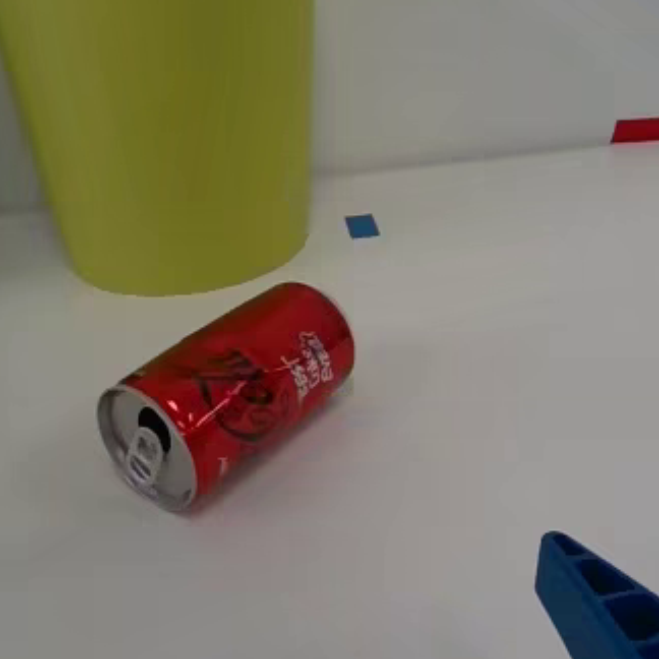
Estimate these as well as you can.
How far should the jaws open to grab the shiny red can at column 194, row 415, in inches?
2.1 in.
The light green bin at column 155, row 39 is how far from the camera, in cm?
38.9 cm.
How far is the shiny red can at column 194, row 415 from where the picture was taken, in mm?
283 mm.
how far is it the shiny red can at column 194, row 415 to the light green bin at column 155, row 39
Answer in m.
0.205 m.
